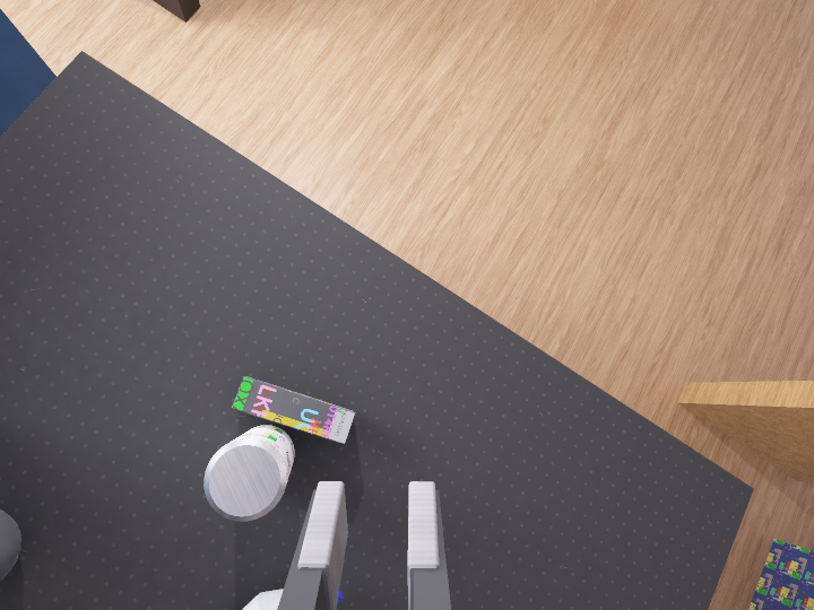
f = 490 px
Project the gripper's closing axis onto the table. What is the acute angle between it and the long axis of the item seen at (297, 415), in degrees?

18°

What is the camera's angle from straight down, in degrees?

14°

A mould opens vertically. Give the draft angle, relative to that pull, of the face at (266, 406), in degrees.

90°

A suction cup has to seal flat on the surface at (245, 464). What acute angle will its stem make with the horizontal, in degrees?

90°

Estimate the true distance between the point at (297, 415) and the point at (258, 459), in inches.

3.9in

